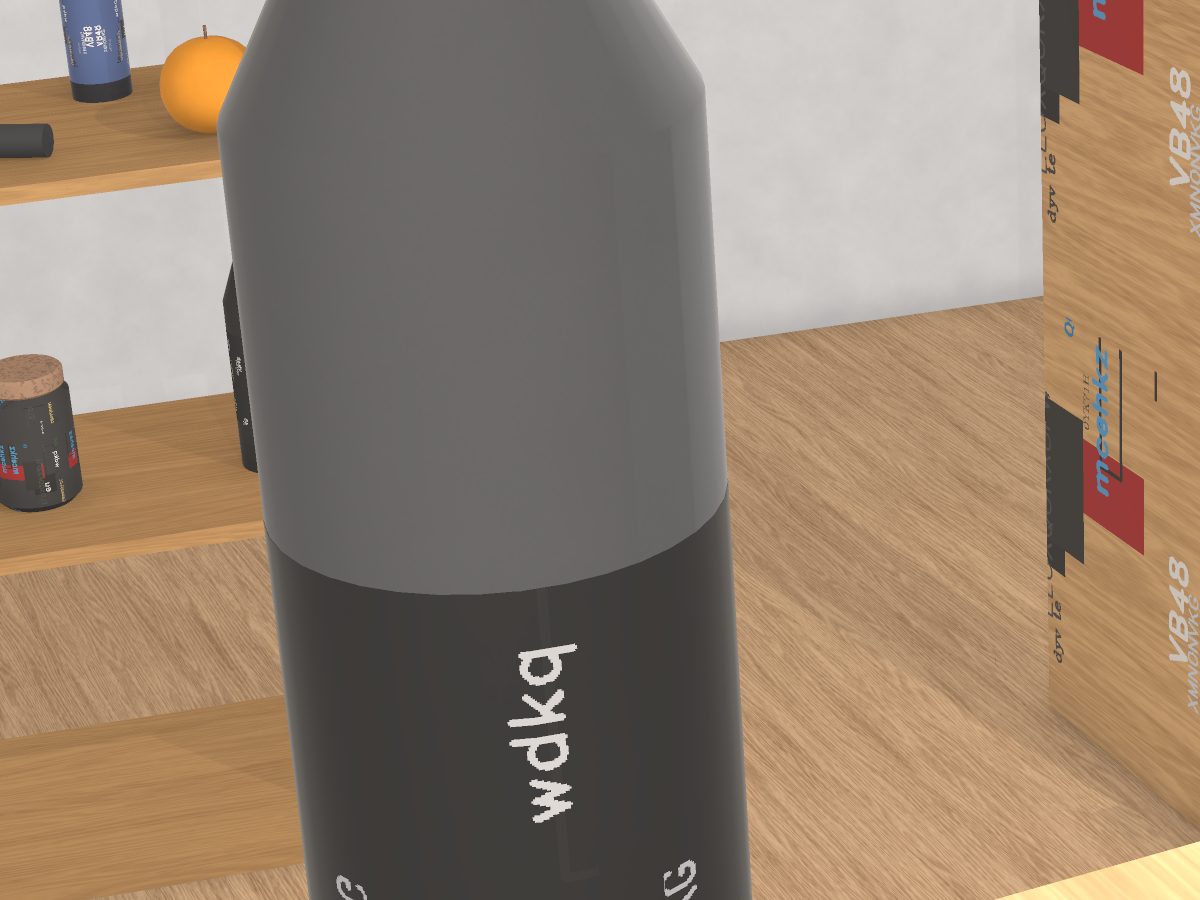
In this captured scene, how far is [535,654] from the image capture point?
0.57 m

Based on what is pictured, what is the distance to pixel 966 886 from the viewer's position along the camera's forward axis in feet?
8.06

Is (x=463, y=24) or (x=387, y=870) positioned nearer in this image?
(x=463, y=24)

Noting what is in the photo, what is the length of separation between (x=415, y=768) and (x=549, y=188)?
0.373 feet

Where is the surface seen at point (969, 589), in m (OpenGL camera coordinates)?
(0.339, -0.128, -2.930)

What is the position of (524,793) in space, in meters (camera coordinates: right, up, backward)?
(-0.014, -0.062, -0.581)

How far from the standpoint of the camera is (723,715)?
0.60 meters

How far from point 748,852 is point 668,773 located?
0.156 ft

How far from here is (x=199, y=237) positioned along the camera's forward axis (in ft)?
11.06

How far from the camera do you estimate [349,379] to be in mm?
555

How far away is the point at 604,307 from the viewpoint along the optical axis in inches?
21.72

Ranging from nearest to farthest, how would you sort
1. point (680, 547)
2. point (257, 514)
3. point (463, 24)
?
point (463, 24)
point (680, 547)
point (257, 514)

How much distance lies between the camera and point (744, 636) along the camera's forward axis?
287.4 centimetres

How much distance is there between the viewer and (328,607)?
22.81 inches

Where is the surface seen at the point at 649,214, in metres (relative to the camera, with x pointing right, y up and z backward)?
(0.009, 0.041, -0.553)

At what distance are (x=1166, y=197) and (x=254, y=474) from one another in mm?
739

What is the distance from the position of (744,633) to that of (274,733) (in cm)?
44.0

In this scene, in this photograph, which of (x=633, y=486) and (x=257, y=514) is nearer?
(x=633, y=486)

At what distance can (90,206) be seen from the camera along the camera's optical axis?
3333 mm

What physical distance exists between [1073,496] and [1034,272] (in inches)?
40.93

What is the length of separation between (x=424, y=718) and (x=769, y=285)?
296.9 centimetres

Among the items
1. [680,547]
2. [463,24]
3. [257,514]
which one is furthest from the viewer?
[257,514]
